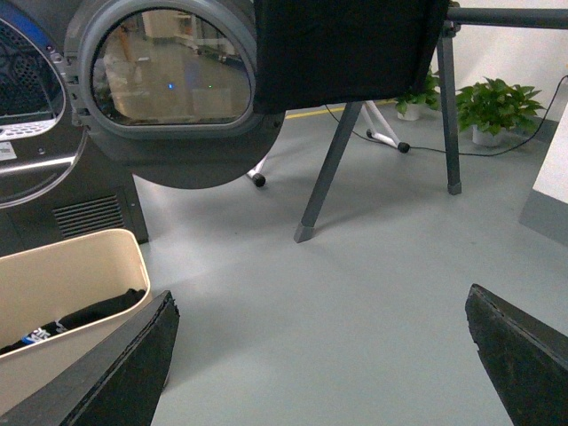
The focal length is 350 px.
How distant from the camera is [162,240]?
112.2cm

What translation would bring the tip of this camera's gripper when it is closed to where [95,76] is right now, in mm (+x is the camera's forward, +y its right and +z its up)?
(628, -401, 315)

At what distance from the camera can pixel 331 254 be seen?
1.073m

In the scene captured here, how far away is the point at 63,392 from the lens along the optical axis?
0.214 feet

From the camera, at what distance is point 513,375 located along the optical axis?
0.081 m

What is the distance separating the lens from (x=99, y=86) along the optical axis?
29.11 inches

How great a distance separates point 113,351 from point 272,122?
30.89 inches

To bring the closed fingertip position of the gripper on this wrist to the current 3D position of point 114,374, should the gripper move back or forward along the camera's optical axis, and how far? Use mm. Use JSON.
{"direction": "back", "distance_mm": 31}

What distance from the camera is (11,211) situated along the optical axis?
33.32 inches

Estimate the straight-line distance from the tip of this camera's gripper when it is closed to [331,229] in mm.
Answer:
1102

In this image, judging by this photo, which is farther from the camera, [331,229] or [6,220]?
[331,229]

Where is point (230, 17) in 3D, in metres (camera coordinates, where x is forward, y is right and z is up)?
(0.664, -0.102, 0.379)

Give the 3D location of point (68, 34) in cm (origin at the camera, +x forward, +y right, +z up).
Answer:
(69.0, -42.5, 36.1)

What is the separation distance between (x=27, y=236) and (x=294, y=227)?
0.748m

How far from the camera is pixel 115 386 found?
0.070 m

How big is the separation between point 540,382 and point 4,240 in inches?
42.69

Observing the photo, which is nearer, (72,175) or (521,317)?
(521,317)

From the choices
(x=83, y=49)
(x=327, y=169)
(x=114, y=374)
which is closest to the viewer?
(x=114, y=374)

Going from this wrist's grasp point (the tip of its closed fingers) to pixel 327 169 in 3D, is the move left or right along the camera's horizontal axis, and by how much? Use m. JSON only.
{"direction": "right", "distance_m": 0.115}

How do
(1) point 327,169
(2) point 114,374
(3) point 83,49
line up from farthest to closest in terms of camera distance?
(1) point 327,169 > (3) point 83,49 > (2) point 114,374

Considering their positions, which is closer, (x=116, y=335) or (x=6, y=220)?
(x=116, y=335)

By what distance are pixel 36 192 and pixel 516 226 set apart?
1474mm

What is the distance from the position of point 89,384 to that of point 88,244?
0.761 meters

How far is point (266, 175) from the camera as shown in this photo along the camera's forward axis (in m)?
1.544

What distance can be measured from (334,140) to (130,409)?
0.944 meters

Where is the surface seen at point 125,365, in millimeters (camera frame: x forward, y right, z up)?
(73, -33, -31)

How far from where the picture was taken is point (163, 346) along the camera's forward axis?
0.090 meters
